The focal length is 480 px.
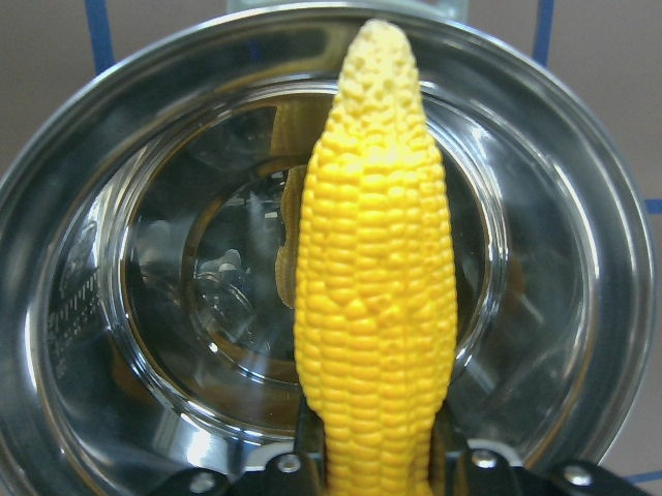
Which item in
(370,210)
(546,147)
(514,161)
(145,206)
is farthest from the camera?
(145,206)

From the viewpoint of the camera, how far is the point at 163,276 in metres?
0.249

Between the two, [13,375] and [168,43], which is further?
[13,375]

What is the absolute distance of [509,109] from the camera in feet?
0.519

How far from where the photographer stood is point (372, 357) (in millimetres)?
123

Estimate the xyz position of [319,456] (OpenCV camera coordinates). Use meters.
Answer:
(-0.004, 0.053, 0.120)

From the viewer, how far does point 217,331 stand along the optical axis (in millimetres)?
270

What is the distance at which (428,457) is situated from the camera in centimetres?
13.7

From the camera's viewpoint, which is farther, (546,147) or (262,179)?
(262,179)

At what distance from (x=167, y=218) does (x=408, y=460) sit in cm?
16.6

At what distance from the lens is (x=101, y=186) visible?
0.502ft

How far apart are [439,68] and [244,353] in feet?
0.633

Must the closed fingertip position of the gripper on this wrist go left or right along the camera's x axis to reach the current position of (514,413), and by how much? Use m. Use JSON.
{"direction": "right", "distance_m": 0.072}

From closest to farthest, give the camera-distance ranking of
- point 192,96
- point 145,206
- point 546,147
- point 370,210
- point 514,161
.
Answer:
point 370,210
point 192,96
point 546,147
point 514,161
point 145,206

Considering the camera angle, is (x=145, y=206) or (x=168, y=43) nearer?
(x=168, y=43)

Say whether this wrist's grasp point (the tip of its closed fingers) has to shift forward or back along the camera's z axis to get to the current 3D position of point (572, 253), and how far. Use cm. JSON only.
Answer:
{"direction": "forward", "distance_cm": 3.2}

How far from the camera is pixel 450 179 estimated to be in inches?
9.25

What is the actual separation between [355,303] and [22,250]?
101 mm

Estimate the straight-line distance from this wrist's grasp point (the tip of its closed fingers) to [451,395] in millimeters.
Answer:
117

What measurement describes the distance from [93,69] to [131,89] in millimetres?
139

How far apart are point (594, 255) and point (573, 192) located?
0.091 feet

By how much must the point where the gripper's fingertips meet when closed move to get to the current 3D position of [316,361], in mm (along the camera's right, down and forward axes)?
(-17, -28, -32)

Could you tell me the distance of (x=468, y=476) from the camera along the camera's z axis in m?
0.107

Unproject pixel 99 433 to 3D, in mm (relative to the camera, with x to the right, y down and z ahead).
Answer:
(-95, 75, 192)

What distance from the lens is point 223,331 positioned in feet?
0.887

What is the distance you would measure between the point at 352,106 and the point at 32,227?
0.100 metres

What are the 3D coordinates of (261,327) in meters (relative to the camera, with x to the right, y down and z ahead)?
(-0.042, 0.046, 0.273)
